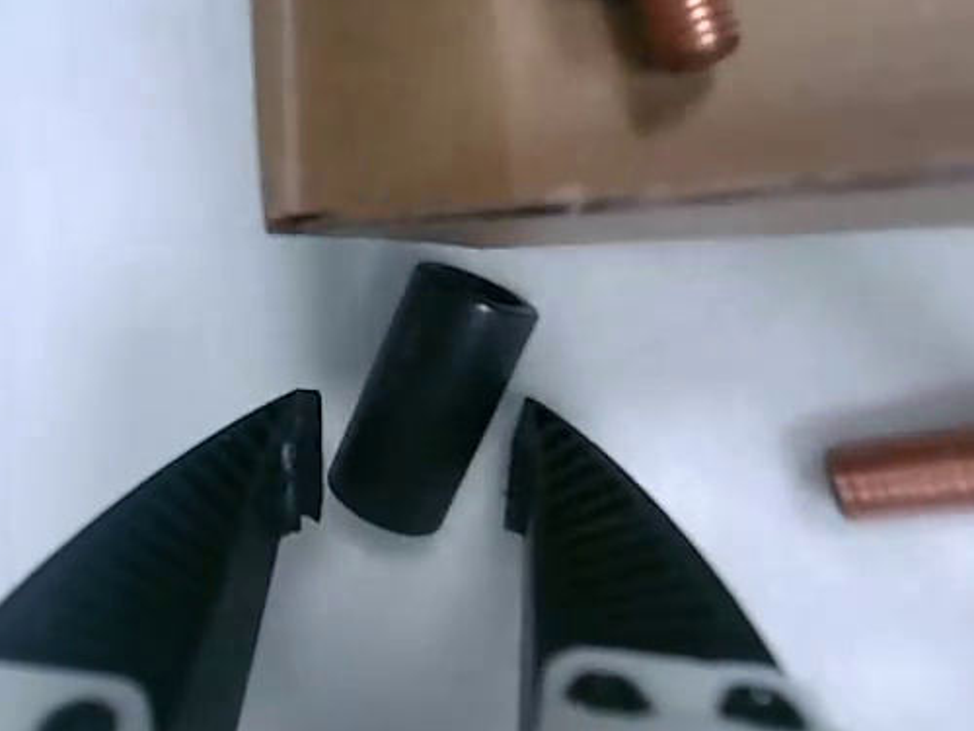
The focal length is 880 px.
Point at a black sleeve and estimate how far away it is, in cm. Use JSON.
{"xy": [429, 394], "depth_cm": 11.5}
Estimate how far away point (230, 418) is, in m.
0.154
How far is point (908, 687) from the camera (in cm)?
10.3
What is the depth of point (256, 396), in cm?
15.1
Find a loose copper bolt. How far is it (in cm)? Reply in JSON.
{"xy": [904, 472], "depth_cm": 9.5}
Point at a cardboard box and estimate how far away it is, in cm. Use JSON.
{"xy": [378, 43], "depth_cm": 9.0}
